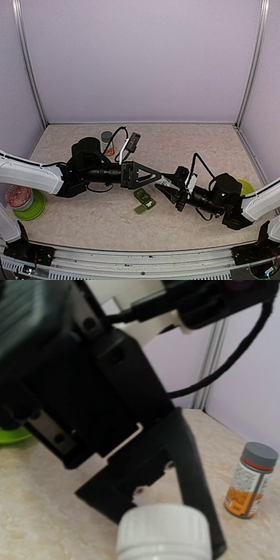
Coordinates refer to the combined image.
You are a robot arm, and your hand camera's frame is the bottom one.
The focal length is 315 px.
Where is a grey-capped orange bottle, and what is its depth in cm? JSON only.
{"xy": [249, 480], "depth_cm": 43.7}
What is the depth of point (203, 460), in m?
0.620
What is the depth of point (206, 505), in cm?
12.2
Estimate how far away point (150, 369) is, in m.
0.145
